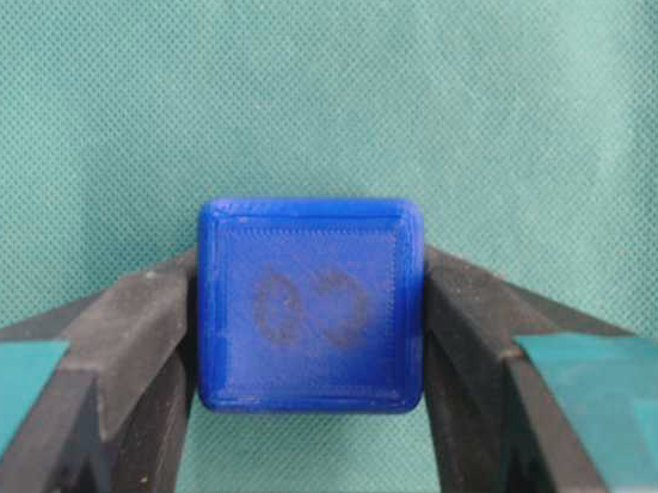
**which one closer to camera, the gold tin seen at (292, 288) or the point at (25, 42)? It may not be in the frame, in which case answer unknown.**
unknown

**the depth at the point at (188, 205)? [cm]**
16.5

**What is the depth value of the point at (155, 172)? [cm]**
16.5

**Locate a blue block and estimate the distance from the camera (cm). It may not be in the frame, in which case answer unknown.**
(309, 308), 13.3 cm

